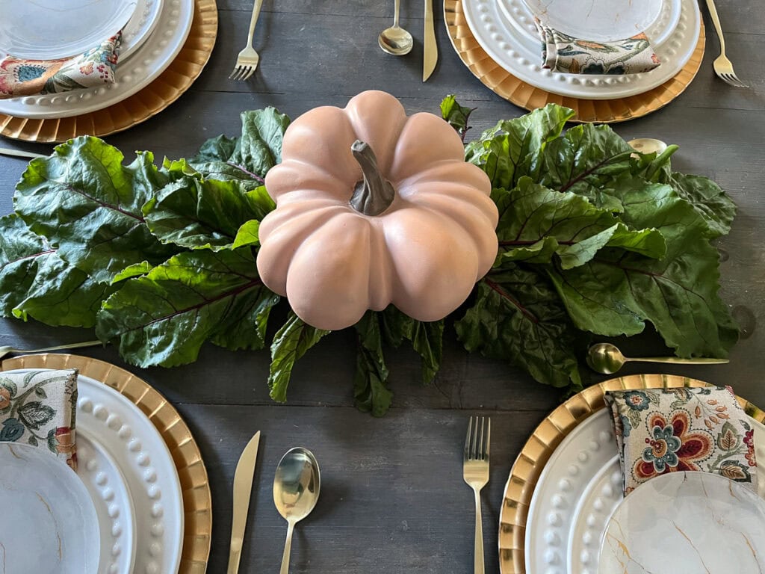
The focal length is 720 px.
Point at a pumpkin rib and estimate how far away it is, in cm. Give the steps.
Pixel: (332, 274)
Endpoints: (317, 326), (349, 211)
Apparent size = √((349 − 317)² + (326 − 211)²) = 119 px
Physical size ≈ 10.4 cm
Depth = focal length × physical size / apparent size = 720 × 10.4 / 119 = 62.9 cm
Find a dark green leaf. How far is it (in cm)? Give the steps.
Pixel: (654, 281)
Endpoints: (601, 252), (733, 323)
Apparent size = √((733 − 601)² + (323 − 252)²) = 150 px
Physical size ≈ 16.3 cm
Depth = focal length × physical size / apparent size = 720 × 16.3 / 150 = 78.2 cm
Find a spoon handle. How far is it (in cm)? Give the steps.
Pixel: (677, 360)
Endpoints: (624, 359), (730, 361)
Apparent size = √((730 − 624)² + (361 − 359)²) = 106 px
Physical size ≈ 11.5 cm
Depth = focal length × physical size / apparent size = 720 × 11.5 / 106 = 78.1 cm
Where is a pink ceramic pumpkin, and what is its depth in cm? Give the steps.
Pixel: (375, 215)
Endpoints: (262, 222), (497, 211)
Apparent size = √((497 − 262)² + (222 − 211)²) = 235 px
Physical size ≈ 21.3 cm
Depth = focal length × physical size / apparent size = 720 × 21.3 / 235 = 65.3 cm
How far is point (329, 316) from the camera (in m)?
0.648
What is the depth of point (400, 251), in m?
0.633
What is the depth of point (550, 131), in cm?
80.6
